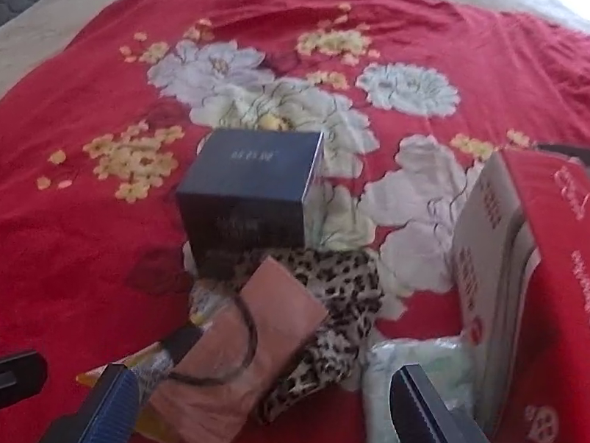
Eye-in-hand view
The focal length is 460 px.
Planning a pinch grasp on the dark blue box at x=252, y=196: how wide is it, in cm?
About 7.3 cm.
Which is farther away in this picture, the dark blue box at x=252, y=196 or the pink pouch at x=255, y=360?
The dark blue box.
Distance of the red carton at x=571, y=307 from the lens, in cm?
About 15.6 cm.
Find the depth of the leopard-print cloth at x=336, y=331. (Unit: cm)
About 22.7 cm.
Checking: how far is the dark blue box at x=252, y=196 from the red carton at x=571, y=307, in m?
About 0.167 m.
